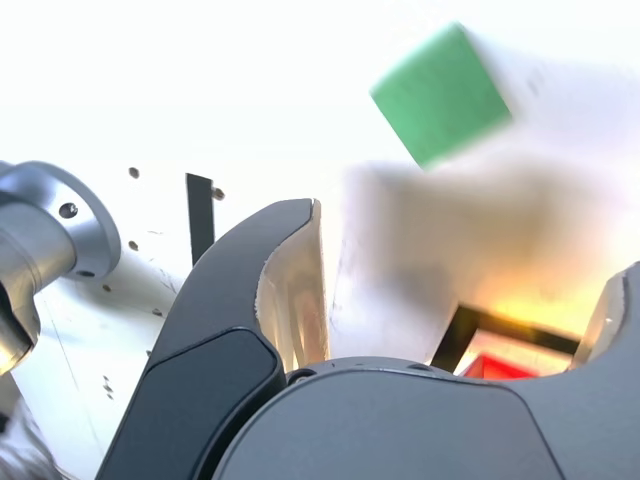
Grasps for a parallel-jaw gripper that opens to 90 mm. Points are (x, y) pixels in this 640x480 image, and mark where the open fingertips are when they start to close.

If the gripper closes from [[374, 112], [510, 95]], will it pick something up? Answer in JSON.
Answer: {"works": false, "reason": "slips"}

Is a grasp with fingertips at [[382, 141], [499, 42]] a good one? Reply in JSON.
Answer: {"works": true}

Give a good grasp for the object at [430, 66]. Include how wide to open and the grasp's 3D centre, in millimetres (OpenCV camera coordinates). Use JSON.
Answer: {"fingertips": [[379, 142], [509, 53]], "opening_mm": 71, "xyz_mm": [59, -68, 189]}

